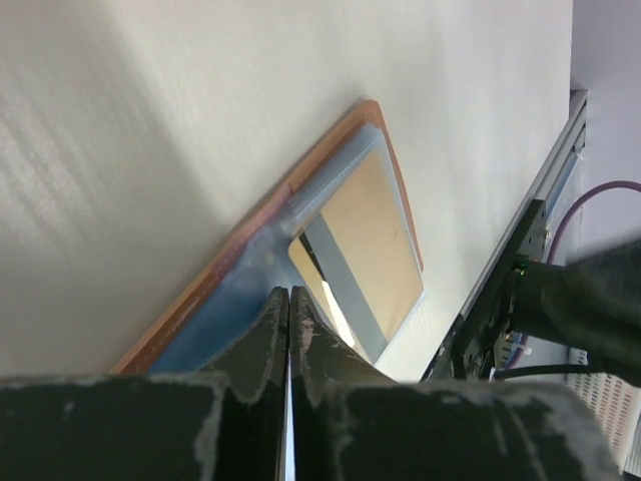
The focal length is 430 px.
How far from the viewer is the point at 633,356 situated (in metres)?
0.109

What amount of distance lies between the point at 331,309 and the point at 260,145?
6.6 cm

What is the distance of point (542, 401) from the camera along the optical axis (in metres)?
0.033

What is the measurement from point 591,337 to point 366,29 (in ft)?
0.444

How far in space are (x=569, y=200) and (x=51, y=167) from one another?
1.883 feet

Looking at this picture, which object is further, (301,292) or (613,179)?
(613,179)

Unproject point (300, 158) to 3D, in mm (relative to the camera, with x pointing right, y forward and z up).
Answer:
(-7, 157, 30)

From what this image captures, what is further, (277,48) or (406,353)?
(406,353)

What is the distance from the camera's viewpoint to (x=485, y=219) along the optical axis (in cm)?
32.5

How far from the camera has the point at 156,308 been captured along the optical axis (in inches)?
4.73

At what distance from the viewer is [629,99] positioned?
1.713ft

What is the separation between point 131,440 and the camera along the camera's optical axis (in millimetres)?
30

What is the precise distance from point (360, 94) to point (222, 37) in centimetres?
7.1

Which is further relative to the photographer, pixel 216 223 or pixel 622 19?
pixel 622 19

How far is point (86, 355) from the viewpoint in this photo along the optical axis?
0.106 metres

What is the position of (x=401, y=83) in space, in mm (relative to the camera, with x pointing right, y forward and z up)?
(37, 202, 73)

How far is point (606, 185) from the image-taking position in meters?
0.593

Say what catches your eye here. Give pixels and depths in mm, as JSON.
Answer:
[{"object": "card holder", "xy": [229, 291], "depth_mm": 133}]
